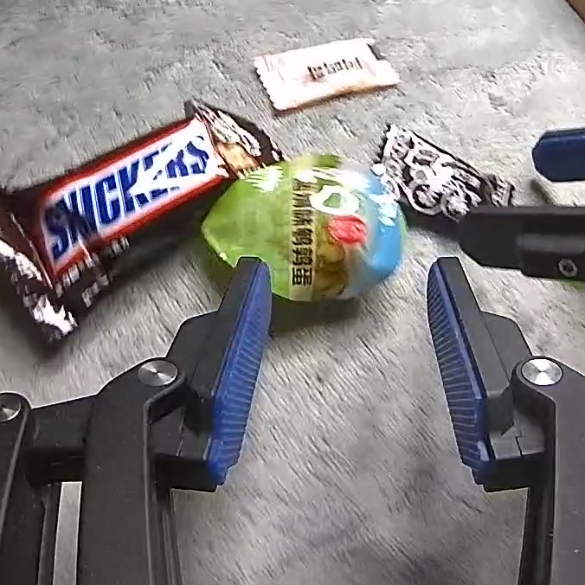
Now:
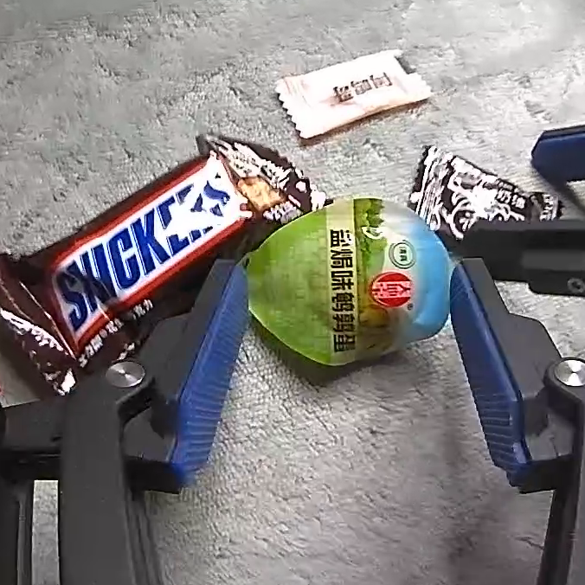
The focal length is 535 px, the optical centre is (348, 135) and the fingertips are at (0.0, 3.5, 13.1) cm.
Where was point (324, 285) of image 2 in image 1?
[286, 221]
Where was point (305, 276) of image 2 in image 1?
[269, 214]
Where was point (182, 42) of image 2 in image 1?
[172, 18]
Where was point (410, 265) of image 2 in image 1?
[365, 211]
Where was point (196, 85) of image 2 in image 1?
[182, 56]
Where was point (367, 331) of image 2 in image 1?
[324, 267]
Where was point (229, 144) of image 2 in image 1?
[213, 111]
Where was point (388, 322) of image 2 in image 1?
[344, 260]
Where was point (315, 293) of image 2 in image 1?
[277, 228]
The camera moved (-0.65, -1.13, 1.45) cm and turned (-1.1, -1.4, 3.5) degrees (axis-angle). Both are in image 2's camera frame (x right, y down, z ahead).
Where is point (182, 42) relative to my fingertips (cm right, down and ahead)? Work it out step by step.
In image 1: (172, 18)
Lens distortion: too large to triangulate
Depth ~ 17.1 cm
Right of the camera ~ -5.6 cm
Down from the camera ~ -3.1 cm
Offset = (right, down, depth) - fingertips = (-5.6, -3.1, 17.1) - (0.0, 3.5, 13.1) = (-5.6, -6.6, 4.0) cm
Between the fingers? no
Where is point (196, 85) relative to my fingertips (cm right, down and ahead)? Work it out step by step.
In image 1: (182, 56)
Lens distortion: small
With the camera's turn undone = (182, 56) rotated by (1.1, 1.4, -3.5) degrees = (191, 56)
Disparity in y = 56 - 85 = -29 px
Pixels from centre = 56 - 135 = -79 px
Depth = (focal length * move down - pixels from centre * move ahead) / disparity = (535 * (-1.13) - (-79) * 1.45) / (-29) = (-604.55 - (-114.55)) / (-29) = -490 / (-29) = 16.9 cm
Right of the camera ~ -5.0 cm
Down from the camera ~ -1.6 cm
Offset = (right, down, depth) - fingertips = (-5.0, -1.6, 16.9) - (0.0, 3.5, 13.1) = (-5.0, -5.1, 3.8) cm
Between the fingers? no
